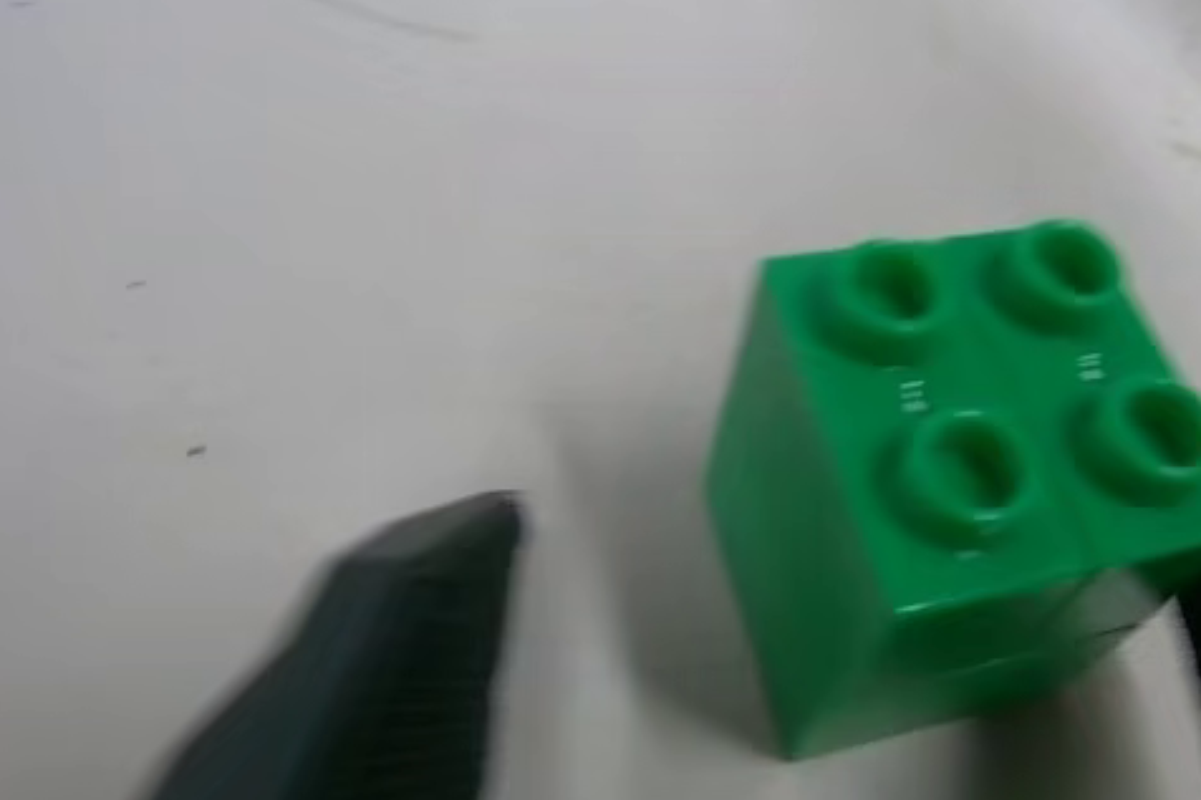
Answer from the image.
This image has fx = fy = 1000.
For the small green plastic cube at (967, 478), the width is 5 cm.
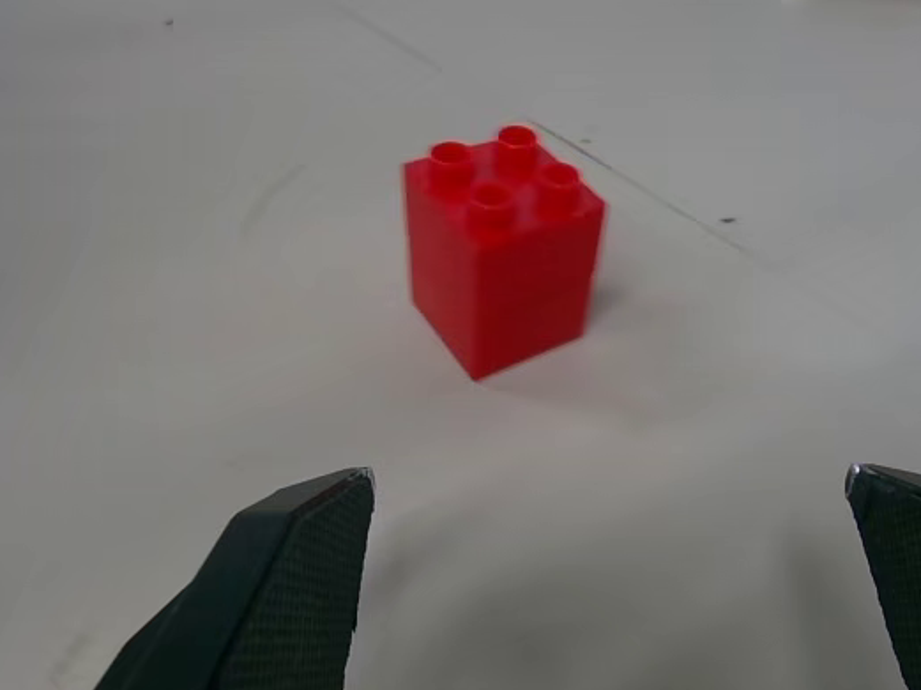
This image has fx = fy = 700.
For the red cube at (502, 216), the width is 4 cm.
